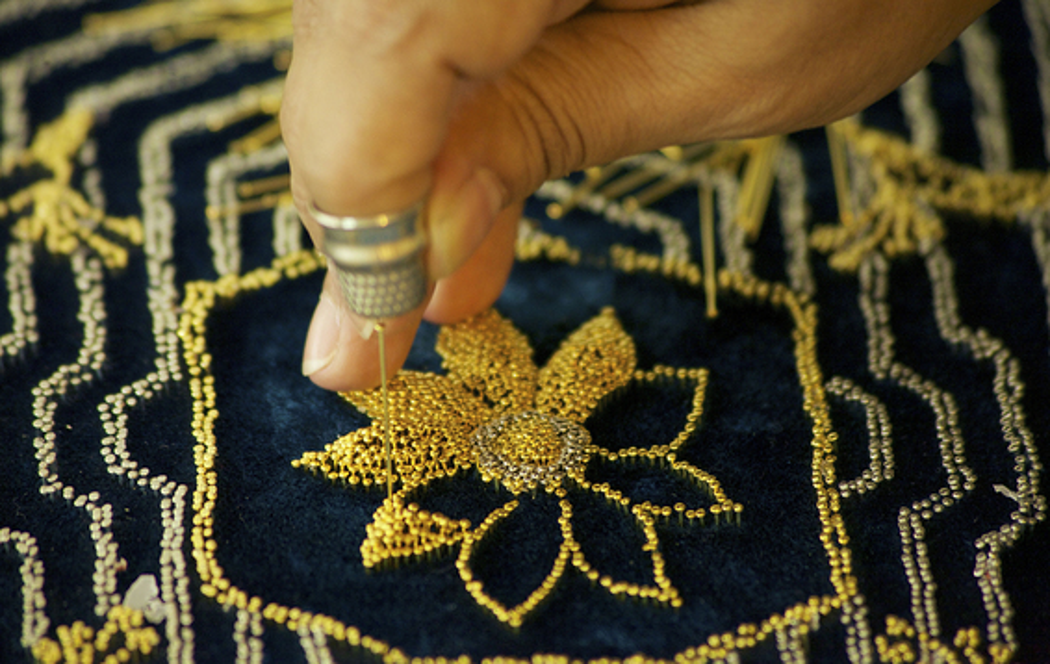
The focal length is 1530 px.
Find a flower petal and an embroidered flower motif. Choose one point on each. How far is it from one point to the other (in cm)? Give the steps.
Flower petal: pixel (407, 453), depth ≈ 23.2 cm
Embroidered flower motif: pixel (512, 451), depth ≈ 23.3 cm
Difference in the image plane ≈ 1.6 cm
Depth difference = 23.3 - 23.2 = 0.1 cm
Straight-line distance = sqrt(difference in the image plane^2 + depth difference^2) = sqrt(1.6^2 + 0.1^2) = 1.6 cm
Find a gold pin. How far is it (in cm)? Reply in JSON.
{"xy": [384, 407], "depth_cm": 22.8}
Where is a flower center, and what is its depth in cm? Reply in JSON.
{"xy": [529, 449], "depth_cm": 23.3}
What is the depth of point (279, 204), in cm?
29.4
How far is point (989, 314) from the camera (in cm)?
26.5
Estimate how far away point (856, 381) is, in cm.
24.9
